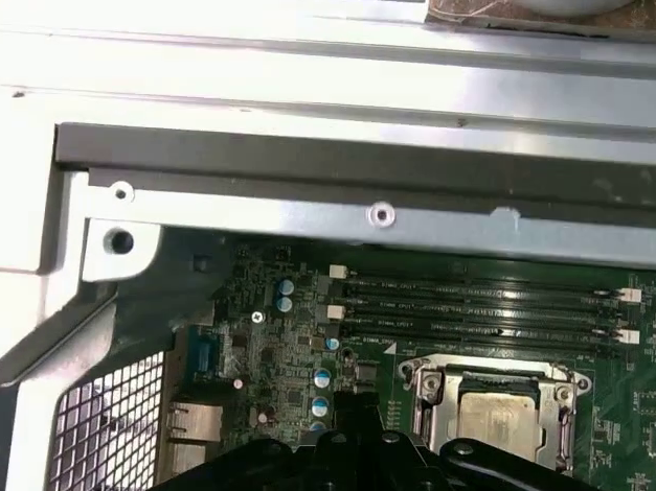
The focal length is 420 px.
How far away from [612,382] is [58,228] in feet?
0.848

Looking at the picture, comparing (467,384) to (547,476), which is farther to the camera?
(467,384)

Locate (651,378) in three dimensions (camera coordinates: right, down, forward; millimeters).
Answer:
(172, 71, 218)

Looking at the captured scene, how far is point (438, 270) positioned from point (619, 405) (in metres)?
0.120

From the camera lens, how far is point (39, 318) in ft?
0.264

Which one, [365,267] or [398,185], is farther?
[365,267]

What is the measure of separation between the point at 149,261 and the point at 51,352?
3.7cm

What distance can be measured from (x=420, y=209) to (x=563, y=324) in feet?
0.605

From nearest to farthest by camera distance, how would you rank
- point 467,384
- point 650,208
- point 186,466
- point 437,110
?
point 650,208 < point 186,466 < point 467,384 < point 437,110

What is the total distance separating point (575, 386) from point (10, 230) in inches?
9.68

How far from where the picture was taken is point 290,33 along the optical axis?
25.9 cm

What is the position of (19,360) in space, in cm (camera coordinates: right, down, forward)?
(-6.6, 2.5, 8.8)

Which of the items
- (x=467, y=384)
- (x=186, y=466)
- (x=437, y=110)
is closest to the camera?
(x=186, y=466)

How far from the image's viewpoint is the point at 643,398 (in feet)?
0.715

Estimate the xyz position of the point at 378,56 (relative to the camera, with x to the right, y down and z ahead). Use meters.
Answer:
(0.031, -0.118, 0.259)

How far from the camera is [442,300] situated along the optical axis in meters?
0.221

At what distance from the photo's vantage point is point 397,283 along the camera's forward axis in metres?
0.223

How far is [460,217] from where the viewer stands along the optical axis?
0.254 feet

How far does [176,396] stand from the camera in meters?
0.200

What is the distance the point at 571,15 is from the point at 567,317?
17.7 cm

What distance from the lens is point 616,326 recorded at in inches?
8.21

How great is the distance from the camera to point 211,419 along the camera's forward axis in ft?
0.634
